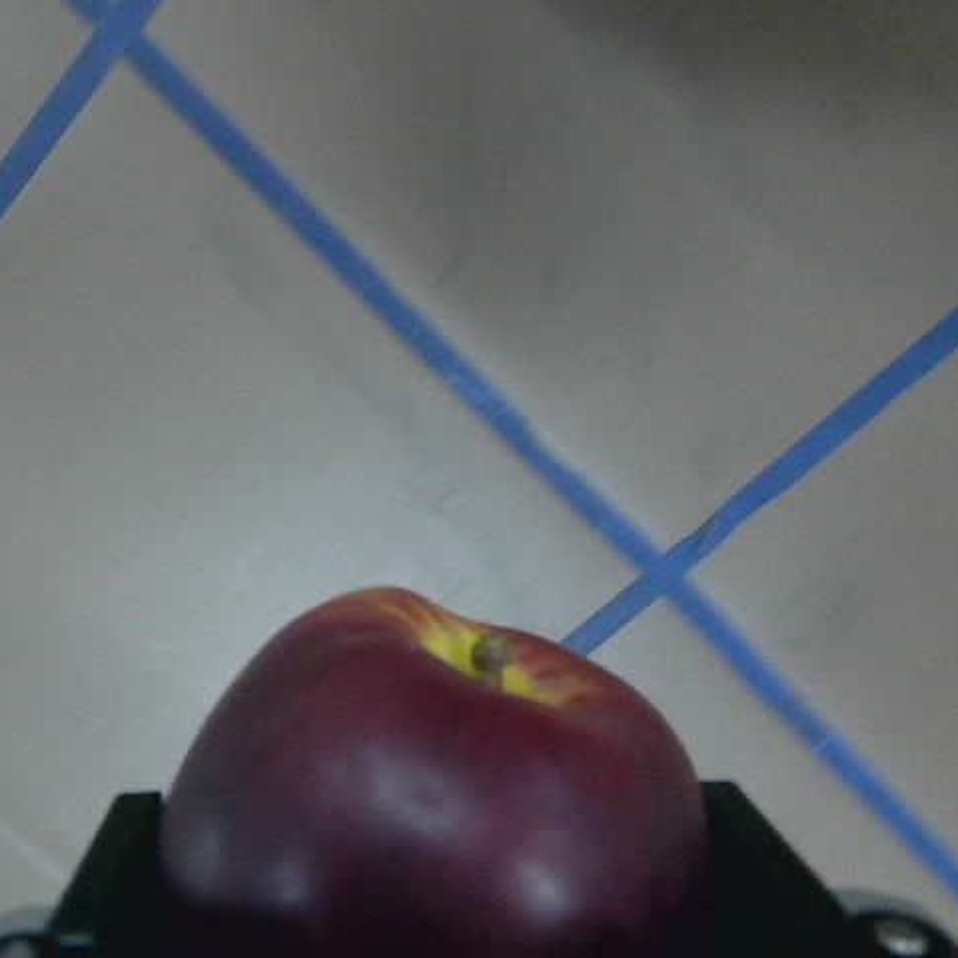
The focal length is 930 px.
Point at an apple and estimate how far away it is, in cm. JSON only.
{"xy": [416, 779], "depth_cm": 12.7}
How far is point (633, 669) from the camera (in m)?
0.315
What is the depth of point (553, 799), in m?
0.126
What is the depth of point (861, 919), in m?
0.107
